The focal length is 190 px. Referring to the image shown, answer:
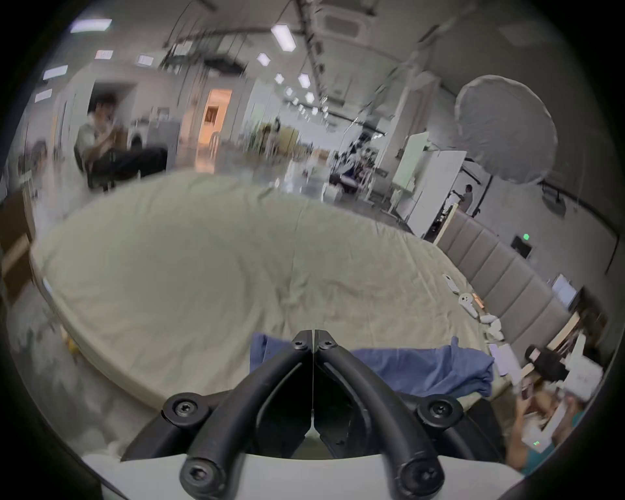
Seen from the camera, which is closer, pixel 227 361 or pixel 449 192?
pixel 227 361

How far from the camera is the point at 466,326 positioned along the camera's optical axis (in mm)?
528

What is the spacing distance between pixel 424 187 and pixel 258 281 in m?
3.954

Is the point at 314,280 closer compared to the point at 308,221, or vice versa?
the point at 314,280

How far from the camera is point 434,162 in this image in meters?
3.014

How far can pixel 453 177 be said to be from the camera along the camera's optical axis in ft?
7.527

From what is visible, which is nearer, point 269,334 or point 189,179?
point 269,334

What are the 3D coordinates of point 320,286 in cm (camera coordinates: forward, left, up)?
(43.6, -1.8, -8.6)

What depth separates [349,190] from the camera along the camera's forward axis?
3982 millimetres

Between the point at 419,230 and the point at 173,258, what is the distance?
11.342 ft

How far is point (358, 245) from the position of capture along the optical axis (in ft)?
2.302

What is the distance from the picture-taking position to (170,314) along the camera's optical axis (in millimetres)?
235

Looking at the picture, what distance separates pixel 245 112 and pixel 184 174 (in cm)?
661.9

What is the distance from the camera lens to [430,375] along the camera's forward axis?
31.1 centimetres

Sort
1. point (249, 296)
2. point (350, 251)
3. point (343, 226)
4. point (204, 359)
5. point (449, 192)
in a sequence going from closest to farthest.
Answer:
point (204, 359)
point (249, 296)
point (350, 251)
point (343, 226)
point (449, 192)

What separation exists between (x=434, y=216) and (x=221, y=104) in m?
7.406

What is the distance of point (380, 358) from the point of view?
12.62 inches

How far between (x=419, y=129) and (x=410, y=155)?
2.023 meters

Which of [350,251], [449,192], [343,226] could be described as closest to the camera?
[350,251]

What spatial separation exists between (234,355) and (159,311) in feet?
0.490

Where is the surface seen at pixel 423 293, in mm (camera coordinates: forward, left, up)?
(601, -412, -159)

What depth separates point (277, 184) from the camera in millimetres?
2603

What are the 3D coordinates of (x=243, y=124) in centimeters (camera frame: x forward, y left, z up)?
(534.9, 247.3, 450.9)
